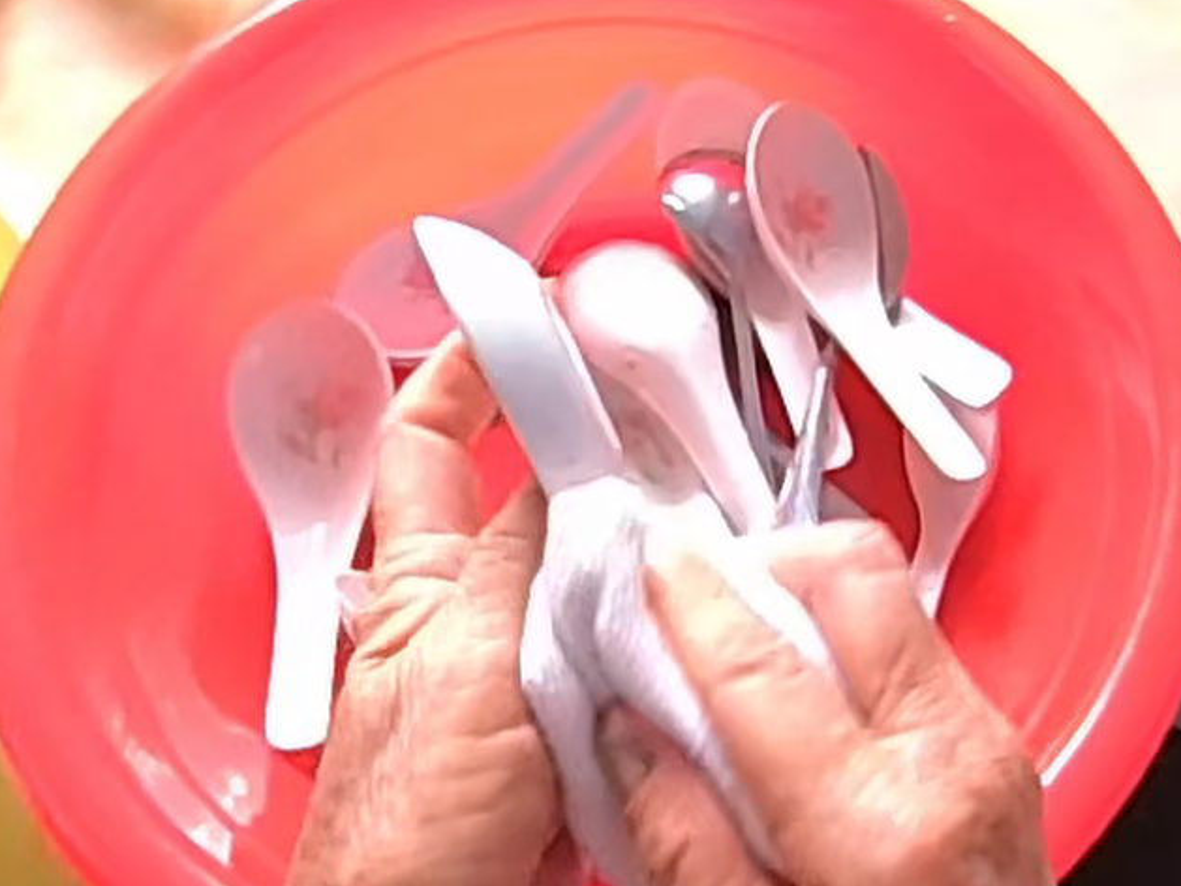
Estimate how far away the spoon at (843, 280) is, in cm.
43.8
